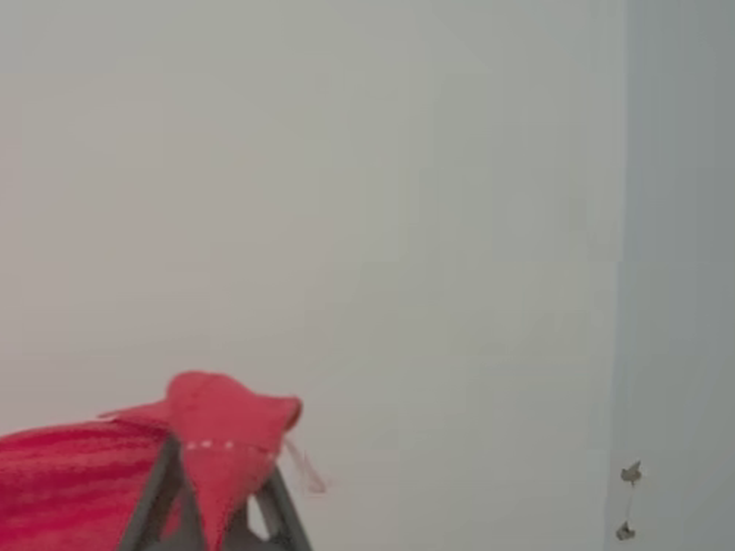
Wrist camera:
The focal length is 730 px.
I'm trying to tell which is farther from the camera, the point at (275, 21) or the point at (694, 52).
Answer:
the point at (694, 52)
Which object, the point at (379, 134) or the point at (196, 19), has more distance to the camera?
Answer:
the point at (379, 134)
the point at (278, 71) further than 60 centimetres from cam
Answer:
no
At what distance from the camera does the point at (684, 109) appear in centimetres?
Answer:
~42.7 centimetres
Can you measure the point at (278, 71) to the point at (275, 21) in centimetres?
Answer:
~1.7 centimetres
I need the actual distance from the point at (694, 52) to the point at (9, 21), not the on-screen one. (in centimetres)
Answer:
~34.1 centimetres
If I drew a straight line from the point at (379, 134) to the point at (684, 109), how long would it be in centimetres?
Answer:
~20.3 centimetres
